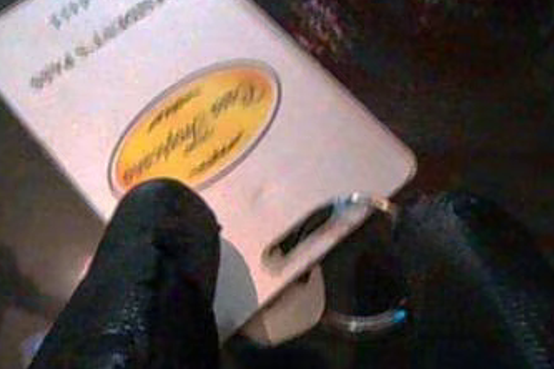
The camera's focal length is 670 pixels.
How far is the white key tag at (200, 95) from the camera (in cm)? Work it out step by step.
Actual size ≈ 5.9 cm
Endpoints: (91, 205), (273, 23)
Apparent size = √((273 − 91)² + (205 − 23)²) = 257 px
Distance = focal length × actual size ÷ apparent size = 670 × 5.9 ÷ 257 = 15.4 cm
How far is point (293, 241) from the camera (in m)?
0.12
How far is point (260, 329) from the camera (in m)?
0.13
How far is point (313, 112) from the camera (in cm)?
13.5
